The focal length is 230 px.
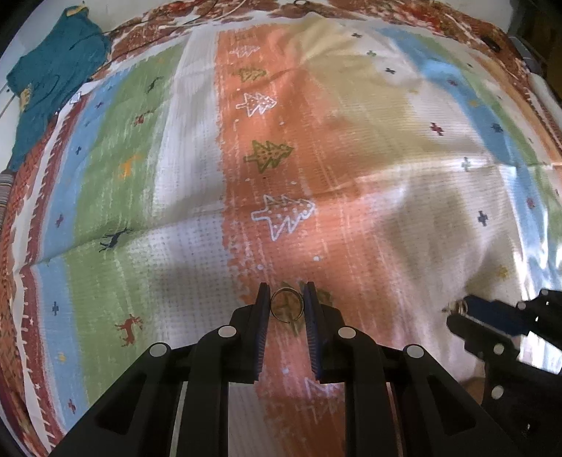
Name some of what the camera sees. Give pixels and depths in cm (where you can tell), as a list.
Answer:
- thin gold ring [287, 305]
- thin cord [234, 9]
- teal garment [50, 85]
- silver ring [457, 306]
- striped bedspread [194, 169]: 18.3 cm

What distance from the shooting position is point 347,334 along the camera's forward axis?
7.4 centimetres

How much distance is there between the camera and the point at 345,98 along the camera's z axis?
20.6 cm

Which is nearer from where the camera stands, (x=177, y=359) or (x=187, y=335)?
(x=177, y=359)

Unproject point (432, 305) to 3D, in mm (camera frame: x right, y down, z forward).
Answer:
(116, 58, 137)

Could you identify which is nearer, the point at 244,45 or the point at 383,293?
the point at 383,293

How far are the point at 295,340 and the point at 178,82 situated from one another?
32.0 cm

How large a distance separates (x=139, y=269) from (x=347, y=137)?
0.204 m

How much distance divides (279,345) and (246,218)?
87 millimetres

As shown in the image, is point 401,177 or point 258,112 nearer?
point 401,177

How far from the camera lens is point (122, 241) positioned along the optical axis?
15.1 centimetres

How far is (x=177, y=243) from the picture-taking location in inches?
5.89

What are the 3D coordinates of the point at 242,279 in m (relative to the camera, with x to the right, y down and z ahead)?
(-0.026, 0.034, 0.147)

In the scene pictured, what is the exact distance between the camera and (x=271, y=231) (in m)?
0.153

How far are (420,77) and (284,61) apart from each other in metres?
0.197

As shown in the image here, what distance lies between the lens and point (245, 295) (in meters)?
0.144

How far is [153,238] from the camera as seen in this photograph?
0.149m

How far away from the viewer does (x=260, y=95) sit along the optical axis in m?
0.212
